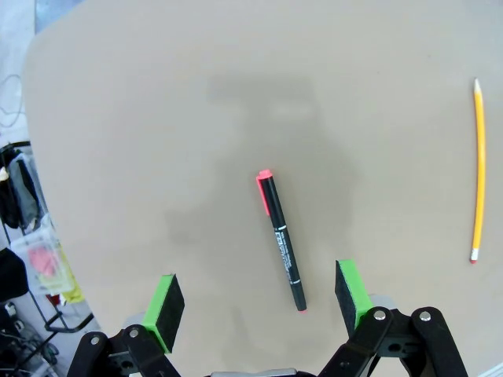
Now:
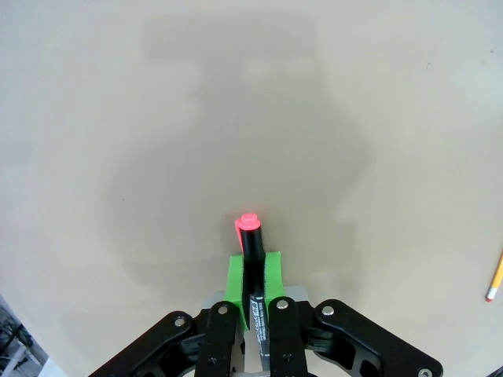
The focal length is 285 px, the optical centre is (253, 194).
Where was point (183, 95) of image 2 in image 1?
[227, 99]
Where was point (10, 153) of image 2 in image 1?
[104, 134]
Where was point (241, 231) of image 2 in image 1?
[260, 181]
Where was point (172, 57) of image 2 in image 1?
[220, 77]
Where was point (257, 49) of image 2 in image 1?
[268, 72]
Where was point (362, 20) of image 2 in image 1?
[330, 50]
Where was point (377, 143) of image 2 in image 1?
[345, 124]
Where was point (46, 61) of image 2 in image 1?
[139, 76]
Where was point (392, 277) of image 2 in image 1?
[372, 226]
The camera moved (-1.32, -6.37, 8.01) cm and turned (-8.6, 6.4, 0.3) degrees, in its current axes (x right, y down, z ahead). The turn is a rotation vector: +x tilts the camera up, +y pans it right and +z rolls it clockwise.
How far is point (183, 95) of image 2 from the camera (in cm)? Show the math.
Same point in image 1: (227, 99)
Lens distortion: too large to triangulate
Estimated depth ≈ 12.5 cm
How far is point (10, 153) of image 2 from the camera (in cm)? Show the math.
Same point in image 1: (104, 134)
Lens distortion: too large to triangulate
Estimated depth ≈ 13.1 cm
